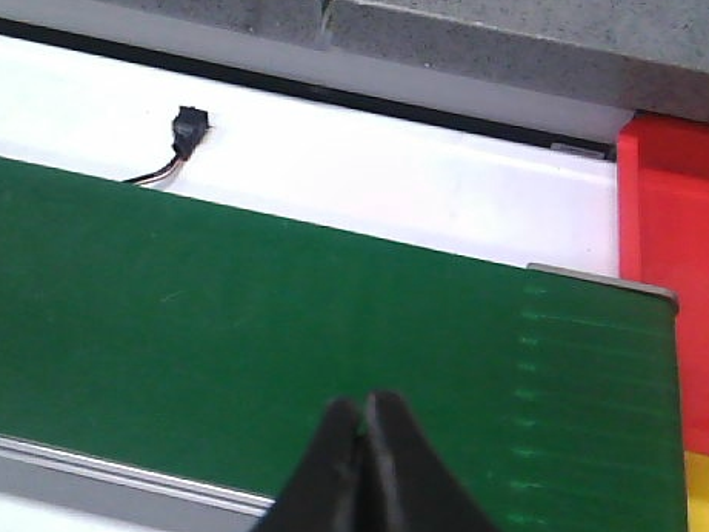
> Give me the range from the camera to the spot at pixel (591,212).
about 51.6 centimetres
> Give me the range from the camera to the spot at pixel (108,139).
about 52.6 centimetres
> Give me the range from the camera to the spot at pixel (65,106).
about 54.3 centimetres
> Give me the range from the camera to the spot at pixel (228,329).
about 35.9 centimetres
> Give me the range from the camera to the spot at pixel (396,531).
about 7.8 centimetres
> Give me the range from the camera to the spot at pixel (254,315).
about 36.4 centimetres
